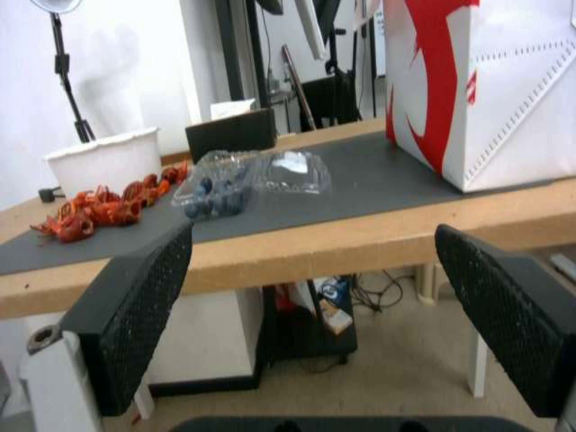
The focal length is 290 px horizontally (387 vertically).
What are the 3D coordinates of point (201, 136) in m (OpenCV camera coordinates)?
(-0.229, -0.163, 0.767)

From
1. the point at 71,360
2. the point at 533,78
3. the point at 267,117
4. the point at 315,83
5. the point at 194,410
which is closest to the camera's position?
the point at 71,360

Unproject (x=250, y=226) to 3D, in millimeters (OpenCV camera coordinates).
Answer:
(-45, 7, 341)

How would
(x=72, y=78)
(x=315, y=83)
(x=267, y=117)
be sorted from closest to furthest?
(x=267, y=117) < (x=72, y=78) < (x=315, y=83)

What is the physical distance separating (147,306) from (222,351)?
1.168m

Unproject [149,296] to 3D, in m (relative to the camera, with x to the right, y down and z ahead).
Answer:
(-0.041, 0.017, 0.086)

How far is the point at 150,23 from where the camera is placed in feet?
2.804

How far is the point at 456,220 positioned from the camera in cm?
25.0

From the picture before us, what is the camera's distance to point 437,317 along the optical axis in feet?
4.340

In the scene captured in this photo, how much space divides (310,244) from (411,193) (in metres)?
0.130

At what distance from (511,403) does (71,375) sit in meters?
1.263

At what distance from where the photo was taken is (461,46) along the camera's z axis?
25.9cm

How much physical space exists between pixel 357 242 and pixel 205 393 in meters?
1.183

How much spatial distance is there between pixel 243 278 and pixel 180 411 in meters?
1.126

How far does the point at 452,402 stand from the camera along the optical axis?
0.996 meters

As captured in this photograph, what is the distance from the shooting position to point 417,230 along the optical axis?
0.827ft

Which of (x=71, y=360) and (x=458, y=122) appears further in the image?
(x=458, y=122)

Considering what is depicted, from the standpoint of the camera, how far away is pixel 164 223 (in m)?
0.415

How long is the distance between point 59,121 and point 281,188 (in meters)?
0.982

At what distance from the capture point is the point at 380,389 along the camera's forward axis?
3.553 feet

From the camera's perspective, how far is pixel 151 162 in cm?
63.6

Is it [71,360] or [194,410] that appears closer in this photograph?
[71,360]

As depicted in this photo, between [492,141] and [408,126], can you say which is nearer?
[492,141]
